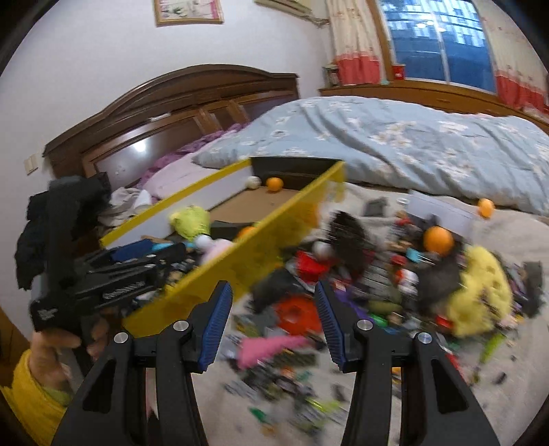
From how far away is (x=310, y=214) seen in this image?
0.369 metres

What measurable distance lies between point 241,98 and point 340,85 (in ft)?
4.765

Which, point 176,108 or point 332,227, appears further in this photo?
point 176,108

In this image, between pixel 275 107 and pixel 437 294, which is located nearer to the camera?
pixel 437 294

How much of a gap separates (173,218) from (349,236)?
1.334 ft

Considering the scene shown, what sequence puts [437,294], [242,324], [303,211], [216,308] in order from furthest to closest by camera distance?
[303,211]
[242,324]
[437,294]
[216,308]

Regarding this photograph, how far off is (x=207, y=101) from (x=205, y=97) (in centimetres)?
2.9

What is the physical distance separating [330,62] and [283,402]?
3074mm

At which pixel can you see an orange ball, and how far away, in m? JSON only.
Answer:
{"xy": [437, 240], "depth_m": 0.220}

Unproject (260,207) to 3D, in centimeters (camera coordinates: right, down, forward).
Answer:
(-3.6, -5.9, 52.9)

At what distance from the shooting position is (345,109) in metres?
0.705

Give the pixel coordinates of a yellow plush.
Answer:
(480, 295)

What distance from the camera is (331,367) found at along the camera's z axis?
184mm

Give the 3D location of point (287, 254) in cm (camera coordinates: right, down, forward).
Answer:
(2.0, 3.5, 31.9)

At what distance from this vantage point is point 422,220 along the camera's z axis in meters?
0.257

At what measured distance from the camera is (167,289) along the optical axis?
245 mm

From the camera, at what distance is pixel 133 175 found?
84.4 cm

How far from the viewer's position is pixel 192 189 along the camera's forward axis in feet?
1.698

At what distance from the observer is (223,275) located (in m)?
0.247
